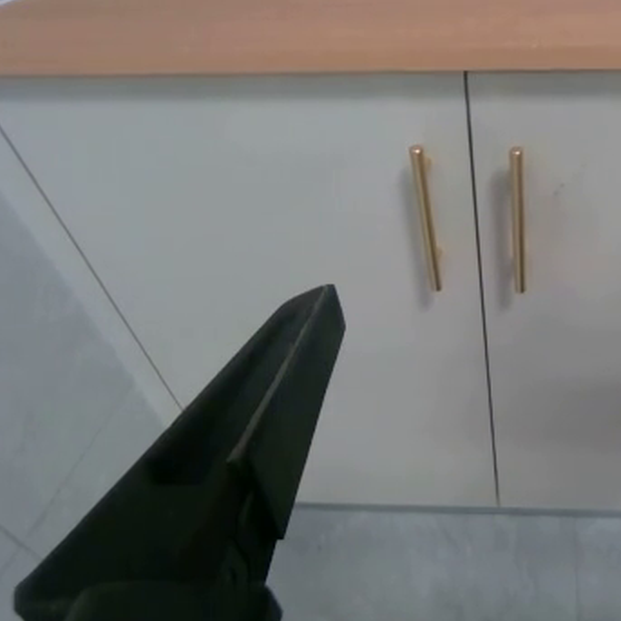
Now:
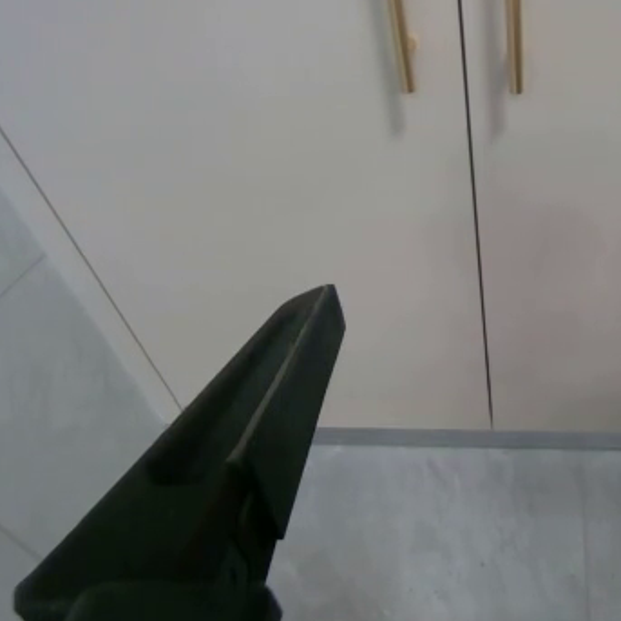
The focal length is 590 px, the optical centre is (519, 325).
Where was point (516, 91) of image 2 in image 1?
[520, 290]
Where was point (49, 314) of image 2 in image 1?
[132, 428]
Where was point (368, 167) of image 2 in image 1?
[400, 327]
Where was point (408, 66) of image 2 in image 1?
[436, 266]
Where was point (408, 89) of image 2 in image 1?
[436, 284]
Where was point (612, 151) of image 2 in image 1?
[597, 318]
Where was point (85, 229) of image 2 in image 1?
[165, 363]
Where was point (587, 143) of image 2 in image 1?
[577, 313]
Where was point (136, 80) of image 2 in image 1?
[219, 269]
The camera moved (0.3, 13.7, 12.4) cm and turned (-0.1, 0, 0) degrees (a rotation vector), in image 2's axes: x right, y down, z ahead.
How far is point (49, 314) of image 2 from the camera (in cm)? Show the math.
In image 1: (132, 428)
Lens distortion: too large to triangulate
Depth ≈ 59.0 cm
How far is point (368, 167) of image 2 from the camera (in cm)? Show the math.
In image 1: (400, 327)
Lens distortion: small
Without the rotation = (400, 327) rotated by (0.1, 0, 0) degrees = (400, 326)
Parallax in y = 326 − 167 = 159 px
Pixels from centre = 326 − 325 = 1 px
Depth = (focal length × move down − pixels from centre × move ahead) / parallax = (590 × 13.7 − 1 × 12.4) / 159 = (8083 − 12.4) / 159 = 8070.6 / 159 = 50.8 cm
